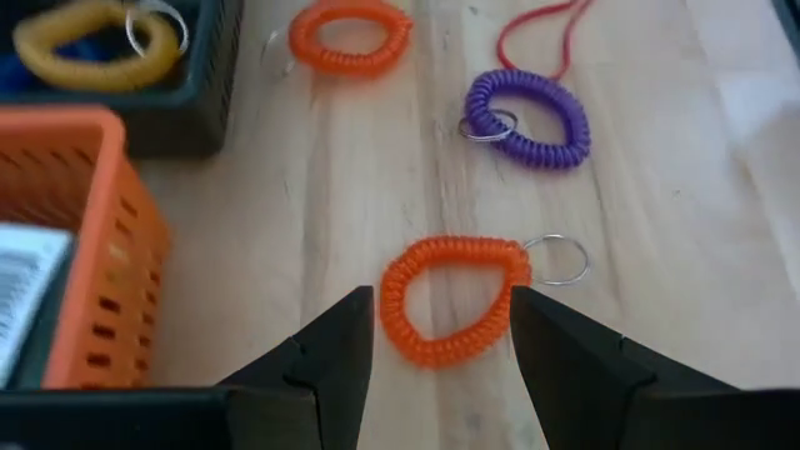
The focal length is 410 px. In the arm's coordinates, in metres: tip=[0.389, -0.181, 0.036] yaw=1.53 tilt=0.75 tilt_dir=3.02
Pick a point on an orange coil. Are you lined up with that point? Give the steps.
Orange coil: pixel (438, 354)
Where the gripper would land if it went straight down: (423, 324)
Offset right in the picture ≈ 0.004 m
Offset up in the picture ≈ -0.011 m
Picture right, in the arm's axes = (cos(yaw), sin(yaw)) = (cos(1.53), sin(1.53)) = (0.041, 0.999)
Picture up, in the arm's axes = (-sin(yaw), cos(yaw)) = (-0.999, 0.041)
Move = offset right · picture right + offset up · picture up = 0.004 · (0.041, 0.999) + (-0.011) · (-0.999, 0.041) = (0.011, 0.004) m
New position = tip + move = (0.389, -0.181) + (0.011, 0.004) = (0.400, -0.177) m
Distance to move = √(0.011² + 0.004²) = 0.012 m
Lined up (within 0.02 m)? 0.012 < 0.02, so yes
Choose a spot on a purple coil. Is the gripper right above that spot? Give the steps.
Purple coil: pixel (540, 155)
Where the gripper would land if it went straight down: (423, 324)
Offset right in the picture ≈ 0.047 m
Offset up in the picture ≈ 0.066 m
Picture right, in the arm's axes = (cos(yaw), sin(yaw)) = (cos(1.53), sin(1.53)) = (0.041, 0.999)
Picture up, in the arm's axes = (-sin(yaw), cos(yaw)) = (-0.999, 0.041)
Move = offset right · picture right + offset up · picture up = 0.047 · (0.041, 0.999) + 0.066 · (-0.999, 0.041) = (-0.064, 0.050) m
New position = tip + move = (0.389, -0.181) + (-0.064, 0.050) = (0.325, -0.131) m
Distance to move = √((-0.064)² + 0.050²) = 0.081 m
Lined up (within 0.02 m)? 0.081 ≥ 0.02, so no
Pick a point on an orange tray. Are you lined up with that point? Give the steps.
Orange tray: pixel (73, 189)
Where the gripper would land if it went straight down: (423, 324)
Offset right in the picture ≈ -0.110 m
Offset up in the picture ≈ 0.034 m
Picture right, in the arm's axes = (cos(yaw), sin(yaw)) = (cos(1.53), sin(1.53)) = (0.041, 0.999)
Picture up, in the arm's axes = (-sin(yaw), cos(yaw)) = (-0.999, 0.041)
Move = offset right · picture right + offset up · picture up = -0.110 · (0.041, 0.999) + 0.034 · (-0.999, 0.041) = (-0.038, -0.108) m
New position = tip + move = (0.389, -0.181) + (-0.038, -0.108) = (0.351, -0.289) m
Distance to move = √((-0.038)² + (-0.108)²) = 0.114 m
Lined up (within 0.02 m)? 0.114 ≥ 0.02, so no
